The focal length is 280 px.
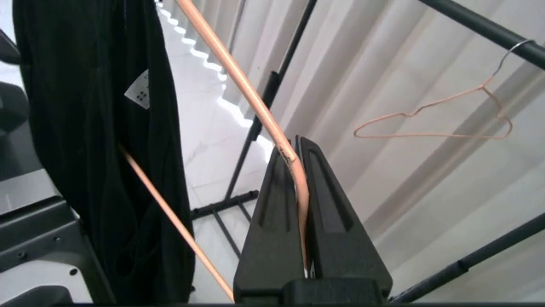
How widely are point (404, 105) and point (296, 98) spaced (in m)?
0.560

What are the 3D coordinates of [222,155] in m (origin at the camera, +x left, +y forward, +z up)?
(0.275, 1.587, -0.011)

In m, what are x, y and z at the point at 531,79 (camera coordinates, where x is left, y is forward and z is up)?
(-0.743, 0.769, 0.210)

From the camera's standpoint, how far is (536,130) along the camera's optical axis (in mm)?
768

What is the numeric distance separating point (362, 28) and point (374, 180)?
2.119 ft

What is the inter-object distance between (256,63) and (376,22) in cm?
78.3

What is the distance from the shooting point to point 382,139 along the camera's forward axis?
44.76 inches

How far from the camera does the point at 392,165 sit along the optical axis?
1.117m

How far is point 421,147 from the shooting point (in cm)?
101.9

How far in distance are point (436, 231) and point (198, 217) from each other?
0.981 m

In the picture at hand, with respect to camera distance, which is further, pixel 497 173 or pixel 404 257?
pixel 404 257

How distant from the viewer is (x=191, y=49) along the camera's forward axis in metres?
2.302

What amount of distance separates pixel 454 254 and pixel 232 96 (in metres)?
1.508

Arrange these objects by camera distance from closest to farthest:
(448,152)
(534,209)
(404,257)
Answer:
1. (534,209)
2. (448,152)
3. (404,257)

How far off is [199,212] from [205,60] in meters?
1.436

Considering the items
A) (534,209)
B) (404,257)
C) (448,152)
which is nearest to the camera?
(534,209)

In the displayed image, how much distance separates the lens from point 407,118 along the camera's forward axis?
104.3 centimetres

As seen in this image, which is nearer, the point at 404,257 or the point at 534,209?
the point at 534,209

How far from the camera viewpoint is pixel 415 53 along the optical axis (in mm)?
984

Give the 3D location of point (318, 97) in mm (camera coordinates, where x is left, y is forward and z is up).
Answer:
(-243, 1383, 281)

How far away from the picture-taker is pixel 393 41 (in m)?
1.045

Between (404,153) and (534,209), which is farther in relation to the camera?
(404,153)

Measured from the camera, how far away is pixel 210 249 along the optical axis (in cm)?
117.9
